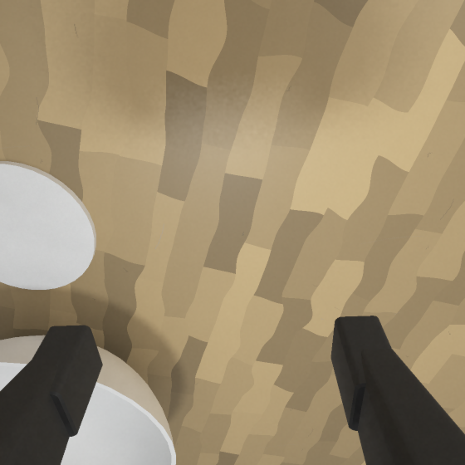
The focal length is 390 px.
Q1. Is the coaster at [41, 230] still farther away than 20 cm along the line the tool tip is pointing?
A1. No.

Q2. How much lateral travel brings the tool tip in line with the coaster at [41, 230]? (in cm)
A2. 10.7 cm left.

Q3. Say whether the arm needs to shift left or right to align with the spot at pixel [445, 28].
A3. Right.

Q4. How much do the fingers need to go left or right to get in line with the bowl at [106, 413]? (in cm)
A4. 9.8 cm left.

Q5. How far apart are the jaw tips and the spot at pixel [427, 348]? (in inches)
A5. 9.4 in.

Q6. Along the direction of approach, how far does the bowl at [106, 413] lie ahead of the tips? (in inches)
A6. 4.8 in.

